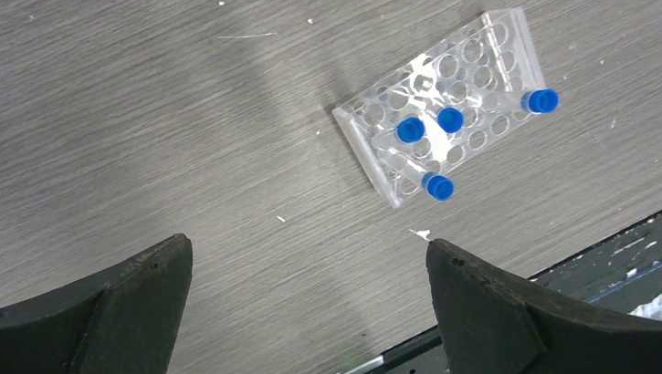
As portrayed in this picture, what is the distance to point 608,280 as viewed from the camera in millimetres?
413

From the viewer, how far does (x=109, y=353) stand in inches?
3.39

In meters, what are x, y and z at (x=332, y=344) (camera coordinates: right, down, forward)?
(0.001, 0.140, 0.347)

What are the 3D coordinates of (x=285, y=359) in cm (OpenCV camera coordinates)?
(-4.0, 15.1, 33.8)

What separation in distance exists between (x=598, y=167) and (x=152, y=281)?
1.269 feet

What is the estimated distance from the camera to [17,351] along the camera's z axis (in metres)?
0.059

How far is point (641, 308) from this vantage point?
1.435ft

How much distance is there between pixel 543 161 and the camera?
343 millimetres

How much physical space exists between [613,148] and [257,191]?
315mm

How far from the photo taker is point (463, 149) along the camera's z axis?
28.2cm

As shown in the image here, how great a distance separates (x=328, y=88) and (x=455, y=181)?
0.131 meters

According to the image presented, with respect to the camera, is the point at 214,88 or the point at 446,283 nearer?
the point at 446,283

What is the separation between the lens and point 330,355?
0.350 meters

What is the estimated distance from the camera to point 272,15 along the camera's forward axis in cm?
24.8

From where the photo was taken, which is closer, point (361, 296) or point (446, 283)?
point (446, 283)

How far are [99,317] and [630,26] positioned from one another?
0.404m

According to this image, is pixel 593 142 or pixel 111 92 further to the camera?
pixel 593 142
